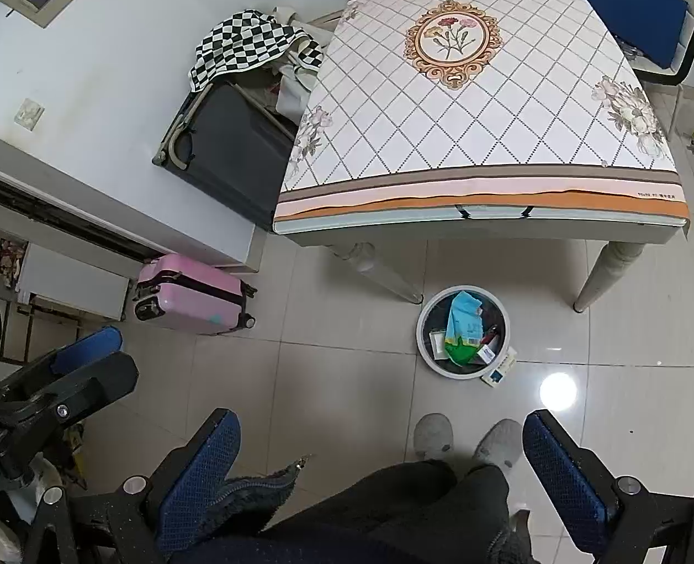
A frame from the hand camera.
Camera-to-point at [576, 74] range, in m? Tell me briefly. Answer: 0.441 m or so.
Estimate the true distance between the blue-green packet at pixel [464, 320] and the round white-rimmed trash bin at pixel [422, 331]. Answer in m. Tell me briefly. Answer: ~0.124 m
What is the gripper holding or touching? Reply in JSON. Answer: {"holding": null, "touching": null}
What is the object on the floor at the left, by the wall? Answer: It is a small pink suitcase with black trim.
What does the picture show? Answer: A downward view of a tiled room with a cloth-covered table, a round bin of trash, a pink suitcase by the wall, and a person's legs between blue-padded gripper jaws.
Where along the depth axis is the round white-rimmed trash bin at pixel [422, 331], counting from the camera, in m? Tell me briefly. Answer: Depth: 0.932 m.
